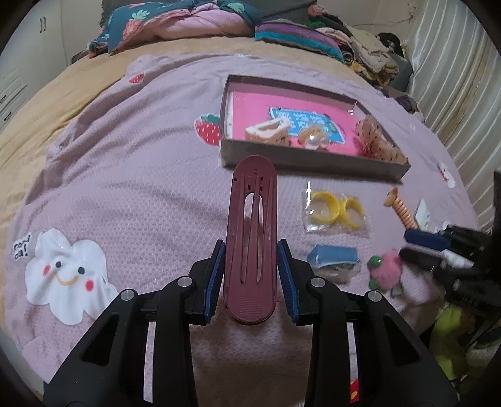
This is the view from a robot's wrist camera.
Placing cropped thumbnails of the pom-pom at <386, 272> and the long maroon hair clip at <251, 232> side by side in their original left-to-right order, which would be at the right end, the pom-pom at <386, 272> or the long maroon hair clip at <251, 232>?

The pom-pom.

Sliding the camera sideways to centre the pom-pom at <386, 272>, which way should it move, left or right?

Right.

